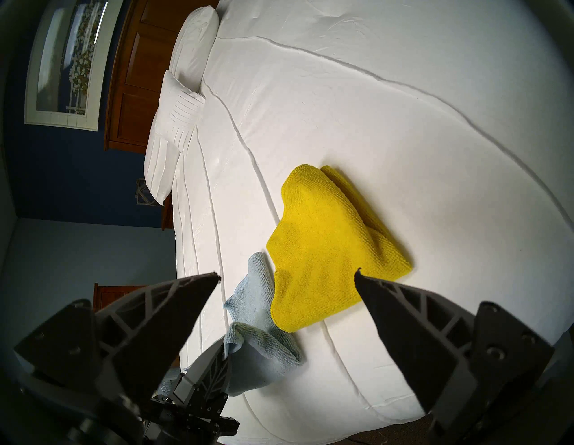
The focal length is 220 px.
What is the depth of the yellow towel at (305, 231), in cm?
21.3
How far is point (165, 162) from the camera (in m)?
1.319
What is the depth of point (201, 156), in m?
0.853
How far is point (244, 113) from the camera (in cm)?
51.8
